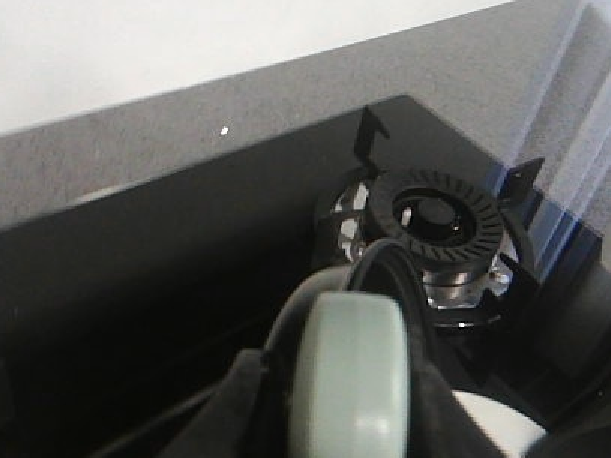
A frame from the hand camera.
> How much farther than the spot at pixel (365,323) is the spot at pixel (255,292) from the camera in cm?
41.5cm
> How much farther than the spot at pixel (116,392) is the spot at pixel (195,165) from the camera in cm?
18.1cm
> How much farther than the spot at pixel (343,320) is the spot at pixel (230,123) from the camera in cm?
57.2cm
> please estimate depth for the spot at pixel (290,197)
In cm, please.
61.3cm
